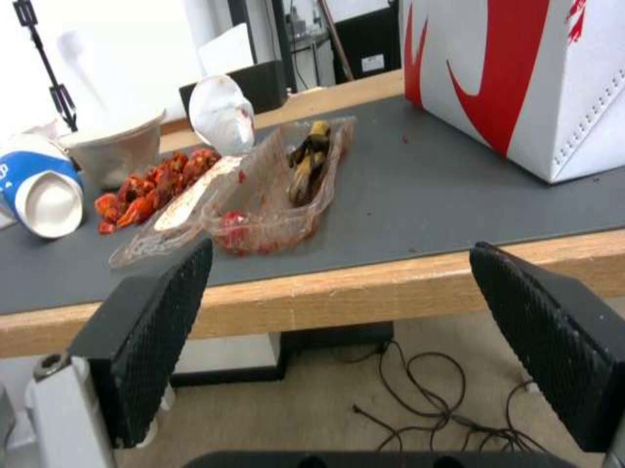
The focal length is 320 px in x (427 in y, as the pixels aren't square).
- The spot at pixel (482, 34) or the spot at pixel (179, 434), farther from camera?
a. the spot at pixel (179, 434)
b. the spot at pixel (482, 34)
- a
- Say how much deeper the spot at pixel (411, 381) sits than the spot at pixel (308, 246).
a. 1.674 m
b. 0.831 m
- b
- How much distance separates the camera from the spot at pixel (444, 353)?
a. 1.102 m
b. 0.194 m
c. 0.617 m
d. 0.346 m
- a
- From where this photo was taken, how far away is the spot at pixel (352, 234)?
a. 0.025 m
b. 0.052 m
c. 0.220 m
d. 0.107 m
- c
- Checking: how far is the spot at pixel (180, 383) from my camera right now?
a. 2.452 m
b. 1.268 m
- b
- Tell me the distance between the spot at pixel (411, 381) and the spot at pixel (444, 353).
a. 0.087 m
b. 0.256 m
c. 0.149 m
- c
